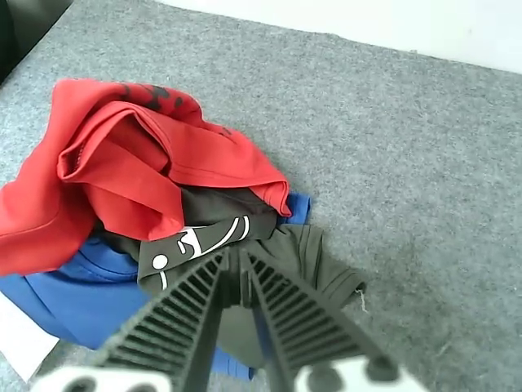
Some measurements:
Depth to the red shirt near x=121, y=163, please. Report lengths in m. 0.226 meters.
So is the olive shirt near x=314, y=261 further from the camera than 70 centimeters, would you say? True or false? False.
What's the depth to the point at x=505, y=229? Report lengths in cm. 36.1 centimeters.
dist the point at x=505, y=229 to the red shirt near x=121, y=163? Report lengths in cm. 35.6 centimeters.
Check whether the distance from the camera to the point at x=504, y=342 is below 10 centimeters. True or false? False.
